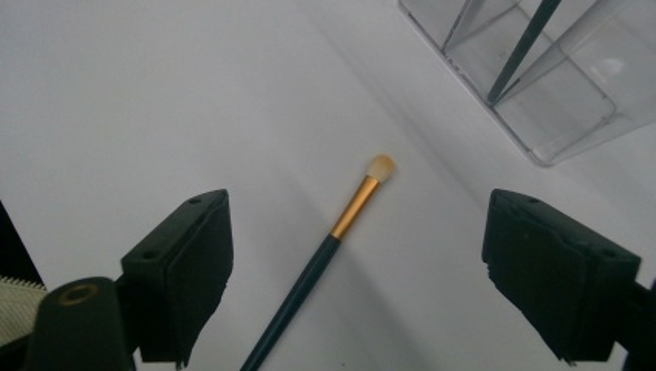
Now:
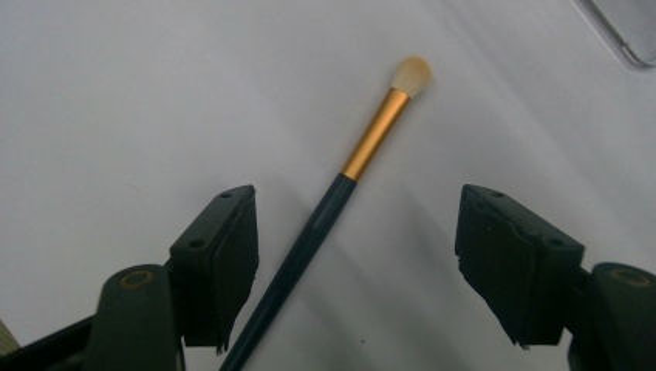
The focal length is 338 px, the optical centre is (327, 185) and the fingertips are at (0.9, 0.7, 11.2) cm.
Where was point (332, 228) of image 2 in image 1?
[322, 276]
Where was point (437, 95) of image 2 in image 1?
[400, 180]
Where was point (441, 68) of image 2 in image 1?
[403, 163]
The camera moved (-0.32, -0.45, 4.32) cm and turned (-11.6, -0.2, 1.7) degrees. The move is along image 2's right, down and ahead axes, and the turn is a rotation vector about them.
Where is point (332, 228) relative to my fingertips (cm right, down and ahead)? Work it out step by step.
In image 1: (322, 276)
Lens distortion: small
Corrected for the turn = (322, 276) rotated by (11.6, 0.2, -1.7) degrees = (325, 206)
Disparity in y = 206 - 228 = -22 px
Pixels from centre = 206 - 185 = 21 px
Depth = (focal length · move down - pixels from centre · move ahead) / disparity = (338 · (-0.45) - 21 · 4.32) / (-22) = (-152.1 - 90.72) / (-22) = -242.82 / (-22) = 11.0 cm
Right of the camera = (x - centre x) · depth / focal length = (332 - 327) · 11.0 / 338 = 0.2 cm
Down from the camera = (y - centre y) · depth / focal length = (228 - 185) · 11.0 / 338 = 1.4 cm
Offset = (right, down, depth) - fingertips = (0.2, 1.4, 11.0) - (0.9, 0.7, 11.2) = (-0.7, 0.7, -0.2) cm
Between the fingers? yes
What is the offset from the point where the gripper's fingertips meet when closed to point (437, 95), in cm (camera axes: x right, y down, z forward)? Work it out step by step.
In image 1: (400, 180)
Lens distortion: small
Corrected for the turn = (400, 180) rotated by (11.6, 0.2, -1.7) degrees = (402, 108)
Disparity in x = 402 - 437 = -35 px
Pixels from centre = 402 - 327 = 75 px
Depth = (focal length · move right - pixels from centre · move ahead) / disparity = (338 · (-0.32) - 75 · 4.32) / (-35) = (-108.16 - 324) / (-35) = -432.16 / (-35) = 12.3 cm
Right of the camera = (x - centre x) · depth / focal length = (437 - 327) · 12.3 / 338 = 4.0 cm
Down from the camera = (y - centre y) · depth / focal length = (95 - 185) · 12.3 / 338 = -3.3 cm
Offset = (right, down, depth) - fingertips = (4.0, -3.3, 12.3) - (0.9, 0.7, 11.2) = (3.1, -4.0, 1.1) cm
Between the fingers? no
